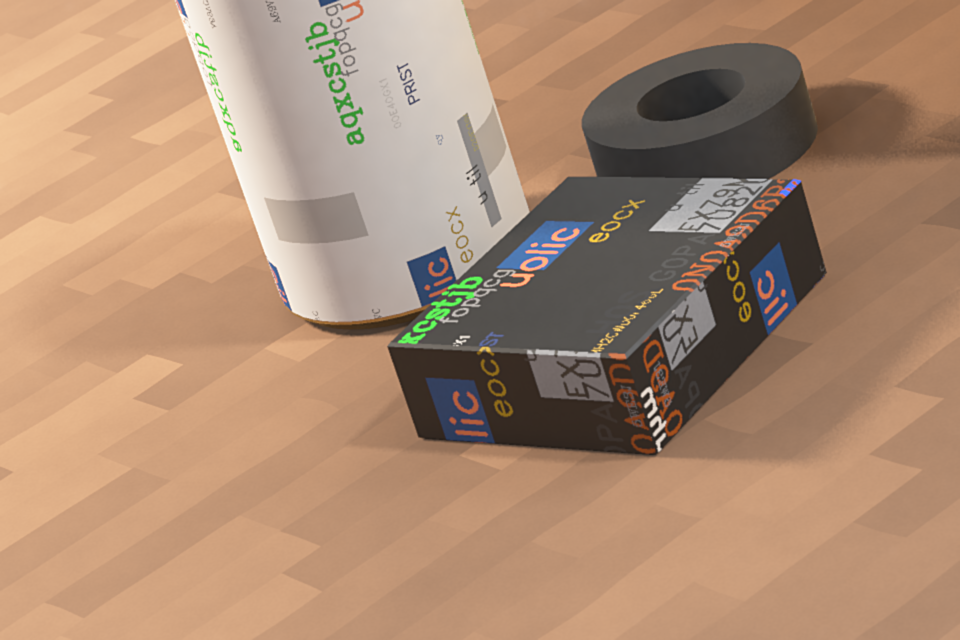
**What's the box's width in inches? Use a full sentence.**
The real-world width of the box is close to 4.0 inches.

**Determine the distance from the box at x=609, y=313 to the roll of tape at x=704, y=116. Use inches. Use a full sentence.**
The distance from the box at x=609, y=313 to the roll of tape at x=704, y=116 is 5.1 inches.

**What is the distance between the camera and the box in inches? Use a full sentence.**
The distance between the lens and the box is 34.9 inches.

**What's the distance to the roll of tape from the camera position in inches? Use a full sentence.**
The roll of tape has a depth from the camera of 39.4 inches.

